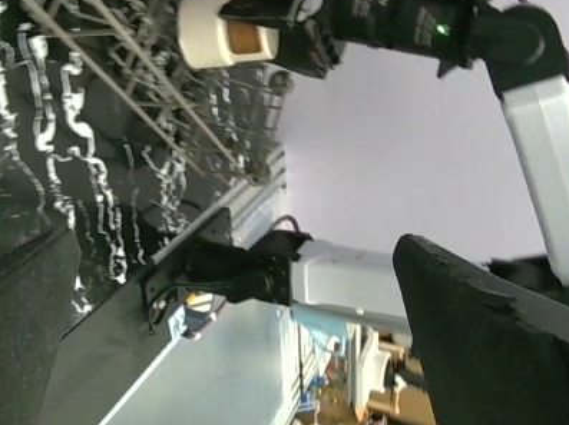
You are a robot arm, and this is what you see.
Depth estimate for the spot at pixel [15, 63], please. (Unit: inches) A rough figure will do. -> approximately 16 in
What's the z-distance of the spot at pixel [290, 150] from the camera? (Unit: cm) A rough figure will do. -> approximately 94 cm
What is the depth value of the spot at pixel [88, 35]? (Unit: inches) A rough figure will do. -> approximately 18 in
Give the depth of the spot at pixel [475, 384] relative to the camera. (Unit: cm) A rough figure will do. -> approximately 11 cm
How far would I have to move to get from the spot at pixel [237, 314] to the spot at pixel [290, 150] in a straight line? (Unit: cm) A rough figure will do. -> approximately 28 cm
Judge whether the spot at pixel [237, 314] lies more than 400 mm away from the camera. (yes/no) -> yes
